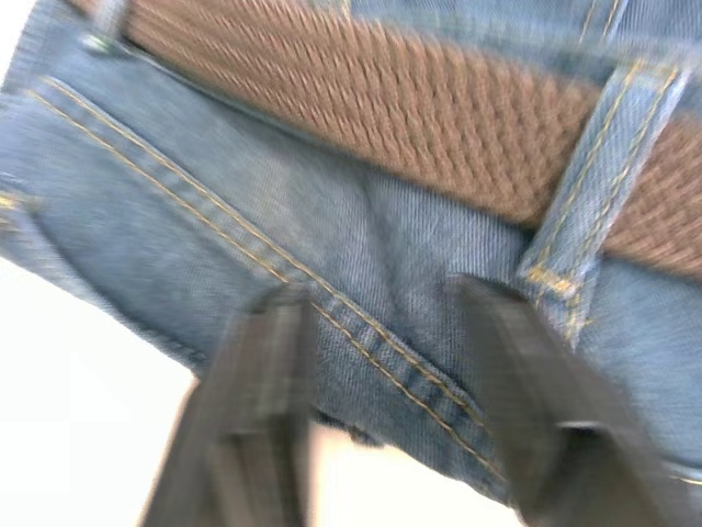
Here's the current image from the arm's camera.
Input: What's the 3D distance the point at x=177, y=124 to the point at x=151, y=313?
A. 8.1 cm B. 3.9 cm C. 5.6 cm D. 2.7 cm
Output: C
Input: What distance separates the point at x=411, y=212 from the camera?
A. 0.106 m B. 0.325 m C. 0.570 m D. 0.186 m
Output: A
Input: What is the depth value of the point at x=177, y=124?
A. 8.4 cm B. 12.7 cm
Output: B
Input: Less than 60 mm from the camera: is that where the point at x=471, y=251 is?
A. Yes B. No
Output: B
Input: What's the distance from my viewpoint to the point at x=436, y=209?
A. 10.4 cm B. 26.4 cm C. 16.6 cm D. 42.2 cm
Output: A
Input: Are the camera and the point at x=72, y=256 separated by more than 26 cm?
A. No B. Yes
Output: A
